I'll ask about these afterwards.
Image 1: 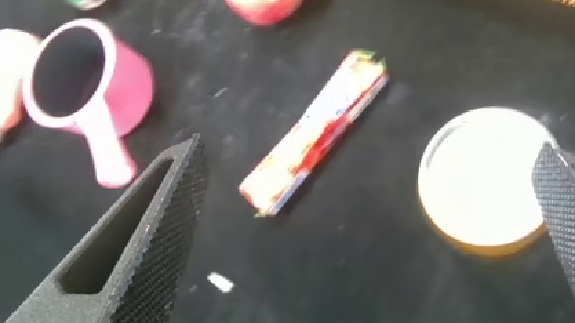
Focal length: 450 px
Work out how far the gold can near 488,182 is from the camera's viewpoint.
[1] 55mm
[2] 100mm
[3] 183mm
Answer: 3
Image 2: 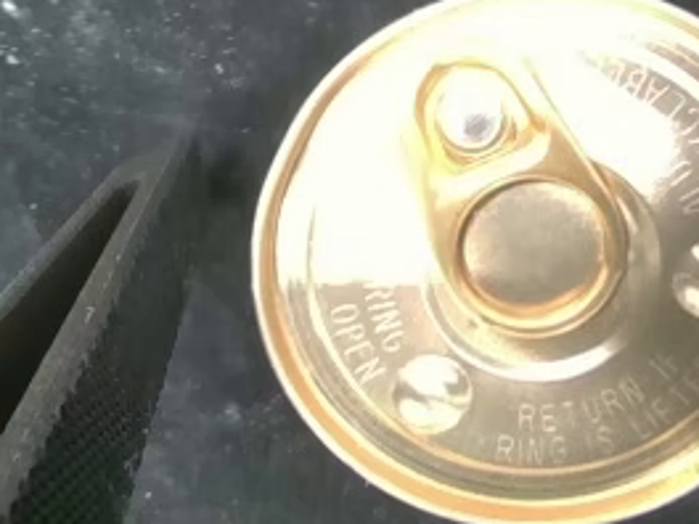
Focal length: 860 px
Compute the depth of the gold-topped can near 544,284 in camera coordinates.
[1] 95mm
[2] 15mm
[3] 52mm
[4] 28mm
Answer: 1
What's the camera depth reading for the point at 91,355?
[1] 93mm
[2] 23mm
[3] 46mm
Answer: 1
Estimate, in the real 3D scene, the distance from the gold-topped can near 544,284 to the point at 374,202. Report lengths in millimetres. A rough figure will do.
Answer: 21mm
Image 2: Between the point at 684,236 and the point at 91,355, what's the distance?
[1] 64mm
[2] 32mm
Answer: 1
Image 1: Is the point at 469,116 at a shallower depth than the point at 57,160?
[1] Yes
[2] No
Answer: 1
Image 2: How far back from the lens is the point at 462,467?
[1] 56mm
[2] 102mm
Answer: 2
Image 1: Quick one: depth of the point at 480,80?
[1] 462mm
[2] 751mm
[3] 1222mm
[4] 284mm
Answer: 4
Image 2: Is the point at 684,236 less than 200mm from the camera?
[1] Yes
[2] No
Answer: 1
